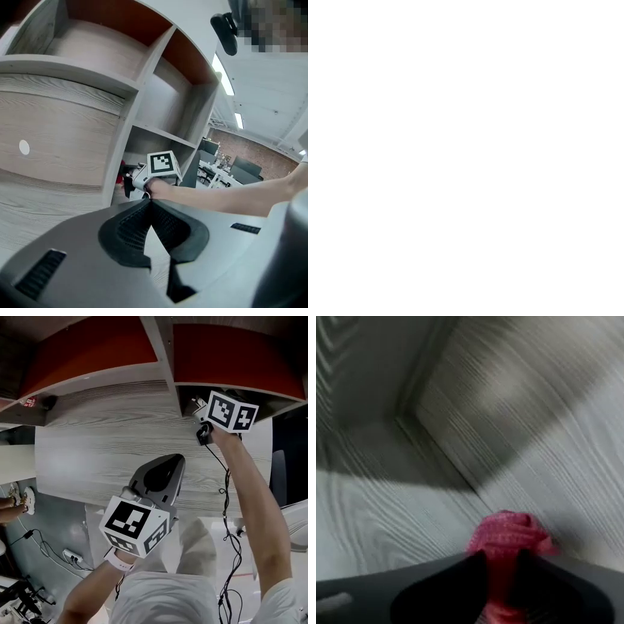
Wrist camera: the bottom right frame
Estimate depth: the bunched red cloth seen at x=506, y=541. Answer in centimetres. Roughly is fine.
roughly 9 centimetres
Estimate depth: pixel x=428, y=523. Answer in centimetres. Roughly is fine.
roughly 11 centimetres
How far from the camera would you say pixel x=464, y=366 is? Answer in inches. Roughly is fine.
roughly 4 inches
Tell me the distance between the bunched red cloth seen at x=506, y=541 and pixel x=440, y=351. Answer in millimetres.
roughly 146 millimetres
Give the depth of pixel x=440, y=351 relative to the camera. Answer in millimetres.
roughly 113 millimetres
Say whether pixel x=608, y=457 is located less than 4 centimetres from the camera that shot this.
no
